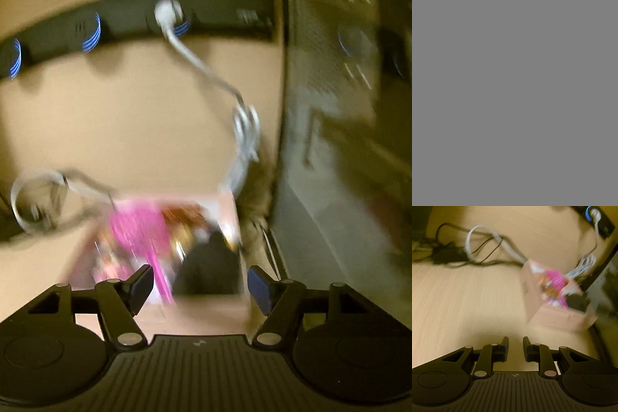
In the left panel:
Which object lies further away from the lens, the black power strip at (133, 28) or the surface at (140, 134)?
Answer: The surface at (140, 134)
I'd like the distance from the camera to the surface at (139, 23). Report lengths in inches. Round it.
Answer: 10 inches
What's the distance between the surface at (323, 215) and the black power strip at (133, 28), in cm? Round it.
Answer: 34 centimetres
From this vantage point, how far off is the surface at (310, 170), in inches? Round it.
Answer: 10 inches
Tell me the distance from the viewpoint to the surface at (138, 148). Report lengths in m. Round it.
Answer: 0.37 metres
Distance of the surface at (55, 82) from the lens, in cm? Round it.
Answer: 29 centimetres
